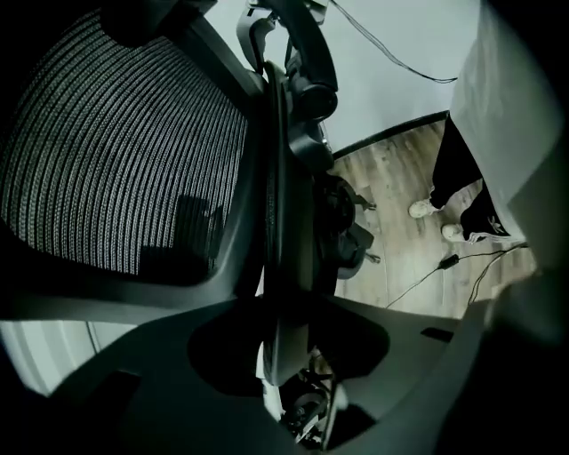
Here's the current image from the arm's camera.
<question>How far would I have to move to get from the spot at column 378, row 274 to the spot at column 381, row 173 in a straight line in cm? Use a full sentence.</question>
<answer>A straight line from the spot at column 378, row 274 to the spot at column 381, row 173 would be 73.5 cm long.</answer>
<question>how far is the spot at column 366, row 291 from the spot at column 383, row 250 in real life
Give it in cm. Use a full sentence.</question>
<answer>In the real scene, the spot at column 383, row 250 and the spot at column 366, row 291 are separated by 33.0 cm, point to point.</answer>
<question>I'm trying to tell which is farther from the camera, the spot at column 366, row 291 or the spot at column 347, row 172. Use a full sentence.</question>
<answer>Ranking the spot at column 366, row 291 and the spot at column 347, row 172 by depth, the farther comes out as the spot at column 347, row 172.</answer>
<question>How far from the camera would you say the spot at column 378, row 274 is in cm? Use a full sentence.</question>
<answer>The estimated depth of the spot at column 378, row 274 from the camera is 80.9 cm.</answer>
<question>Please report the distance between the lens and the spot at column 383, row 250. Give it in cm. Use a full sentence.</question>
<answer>The estimated depth of the spot at column 383, row 250 from the camera is 80.6 cm.</answer>
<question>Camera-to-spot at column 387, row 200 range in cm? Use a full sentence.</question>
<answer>The spot at column 387, row 200 appears at a camera distance of 81.2 cm.</answer>
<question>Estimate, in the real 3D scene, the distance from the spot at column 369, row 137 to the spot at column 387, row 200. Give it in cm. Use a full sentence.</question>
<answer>As the crow flies, the spot at column 369, row 137 to the spot at column 387, row 200 is 52.3 cm.</answer>
